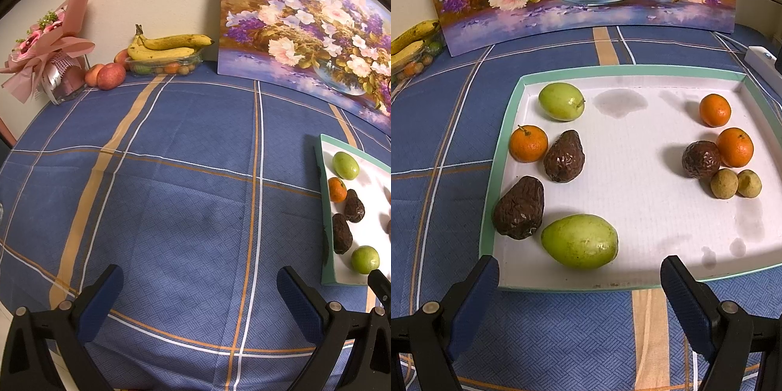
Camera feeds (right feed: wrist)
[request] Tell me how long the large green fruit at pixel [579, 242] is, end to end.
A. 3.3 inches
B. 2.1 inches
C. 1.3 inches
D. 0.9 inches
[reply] B
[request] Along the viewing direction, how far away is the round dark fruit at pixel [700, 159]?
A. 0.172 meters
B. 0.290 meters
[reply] A
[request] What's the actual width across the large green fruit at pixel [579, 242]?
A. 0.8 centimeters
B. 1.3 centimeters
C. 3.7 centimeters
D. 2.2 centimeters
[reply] C
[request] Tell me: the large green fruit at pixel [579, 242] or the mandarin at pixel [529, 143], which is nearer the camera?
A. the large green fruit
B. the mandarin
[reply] A
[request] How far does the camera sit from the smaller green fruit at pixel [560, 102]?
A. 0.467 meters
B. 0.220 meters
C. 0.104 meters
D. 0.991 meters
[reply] B
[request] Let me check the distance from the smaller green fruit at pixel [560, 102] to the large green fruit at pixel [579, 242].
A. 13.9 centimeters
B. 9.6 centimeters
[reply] A
